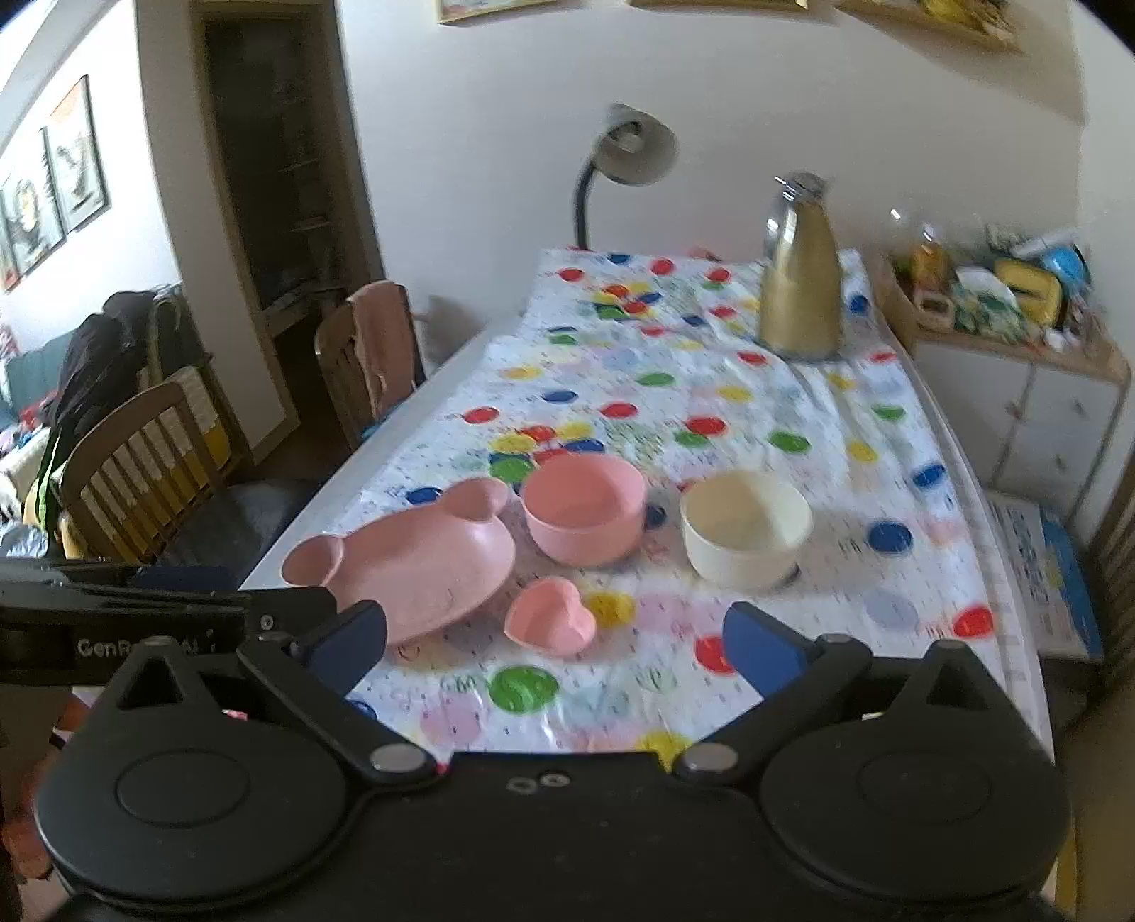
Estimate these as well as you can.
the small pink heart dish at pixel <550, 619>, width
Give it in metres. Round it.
0.07 m
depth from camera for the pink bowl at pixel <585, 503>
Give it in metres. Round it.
0.53 m
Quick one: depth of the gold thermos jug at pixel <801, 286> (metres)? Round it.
0.69 m
